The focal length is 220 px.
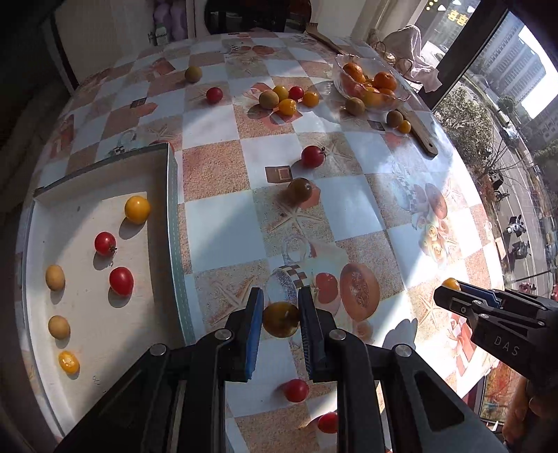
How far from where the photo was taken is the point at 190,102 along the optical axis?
8.87 inches

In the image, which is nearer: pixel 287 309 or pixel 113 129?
pixel 287 309

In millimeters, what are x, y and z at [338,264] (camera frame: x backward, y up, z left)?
(-188, -24, -52)

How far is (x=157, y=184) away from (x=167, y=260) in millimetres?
79

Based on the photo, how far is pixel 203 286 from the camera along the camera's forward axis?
16.6cm

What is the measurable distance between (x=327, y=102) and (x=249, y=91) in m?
0.11

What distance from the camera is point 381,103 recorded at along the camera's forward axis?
0.759 ft

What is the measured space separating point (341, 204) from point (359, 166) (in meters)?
0.06

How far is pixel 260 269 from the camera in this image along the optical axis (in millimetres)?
177

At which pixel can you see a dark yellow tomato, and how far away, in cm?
(280, 320), 11.2 cm

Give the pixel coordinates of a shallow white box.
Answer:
[104,334]

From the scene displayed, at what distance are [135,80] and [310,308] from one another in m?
0.44

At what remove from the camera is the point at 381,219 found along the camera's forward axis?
0.21 metres

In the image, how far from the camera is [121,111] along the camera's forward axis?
0.21 m

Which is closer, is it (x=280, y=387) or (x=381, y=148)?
(x=280, y=387)

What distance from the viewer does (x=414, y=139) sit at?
26.6cm

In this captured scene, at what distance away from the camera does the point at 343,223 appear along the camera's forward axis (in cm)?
20.1

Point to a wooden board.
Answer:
(420, 134)

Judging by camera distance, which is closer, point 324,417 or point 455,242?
point 324,417

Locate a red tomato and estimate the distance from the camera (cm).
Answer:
(313, 156), 19.8 cm

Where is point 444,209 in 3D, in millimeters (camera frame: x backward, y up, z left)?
(-231, 39, -224)
